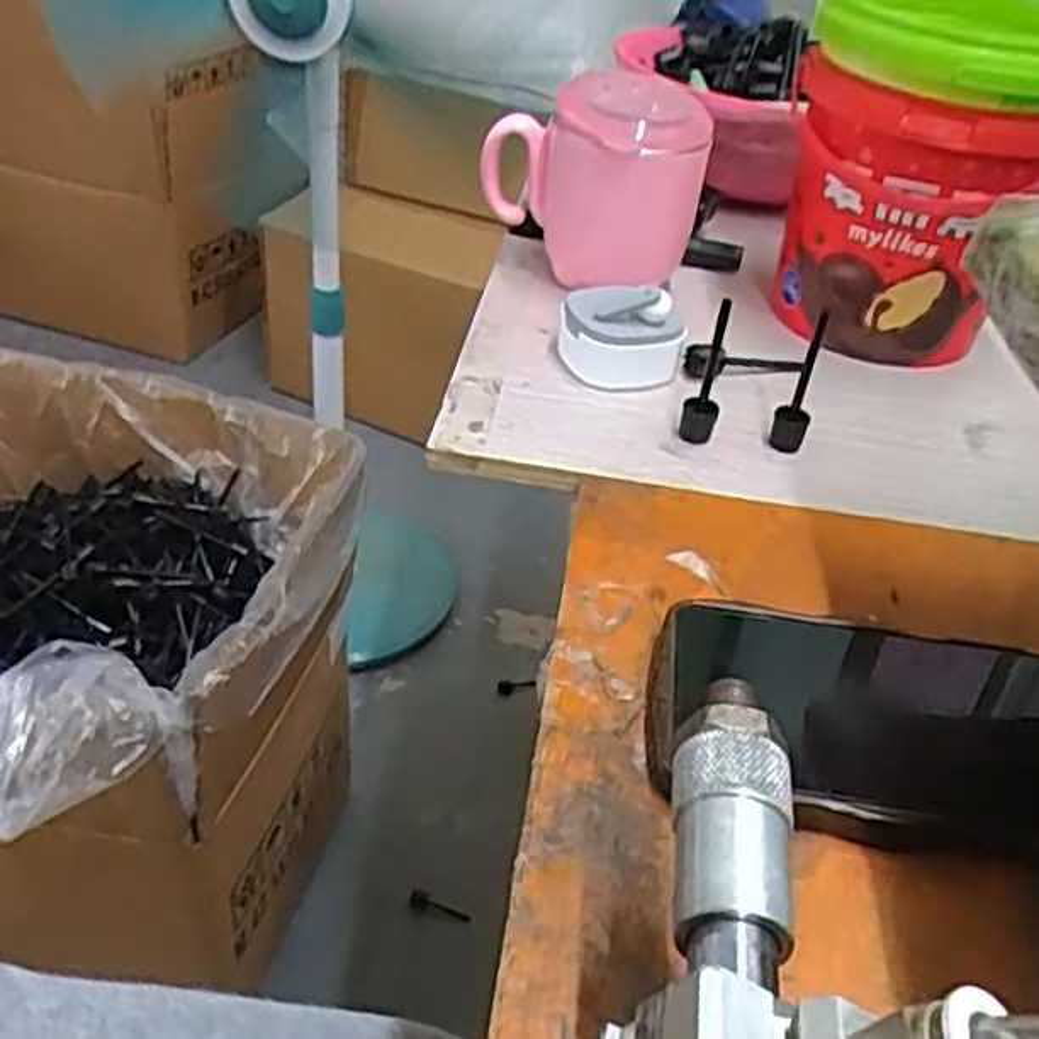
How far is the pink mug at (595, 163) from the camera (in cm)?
54.3
